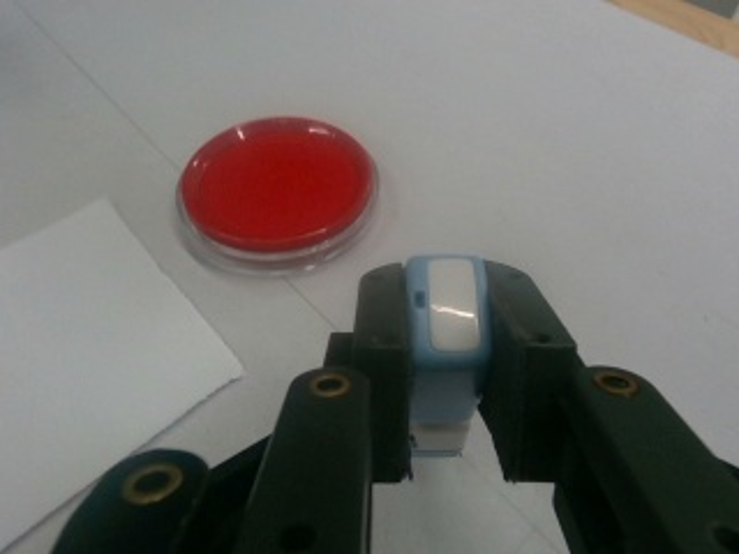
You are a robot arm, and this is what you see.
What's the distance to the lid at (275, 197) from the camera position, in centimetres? 19.5
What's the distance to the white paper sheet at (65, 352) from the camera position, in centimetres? 16.6
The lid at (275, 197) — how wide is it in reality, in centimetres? 7.6
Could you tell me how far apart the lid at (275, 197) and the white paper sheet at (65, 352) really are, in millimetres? 90
